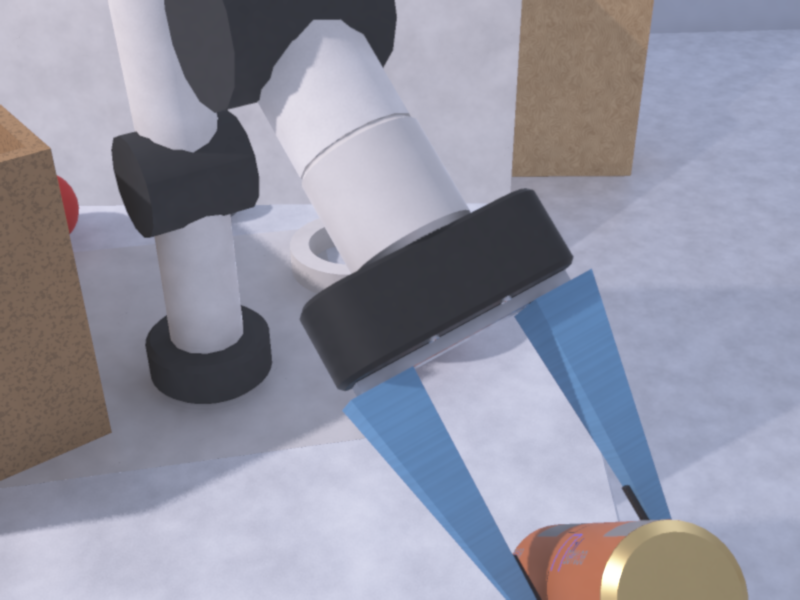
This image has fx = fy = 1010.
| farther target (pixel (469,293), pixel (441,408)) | pixel (441,408) |
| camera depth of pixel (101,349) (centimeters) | 80 |
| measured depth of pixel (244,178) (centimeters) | 67 |
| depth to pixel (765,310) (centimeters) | 251 |
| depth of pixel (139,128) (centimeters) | 65 |
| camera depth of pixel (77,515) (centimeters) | 65 |
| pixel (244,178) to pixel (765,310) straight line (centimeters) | 210 |
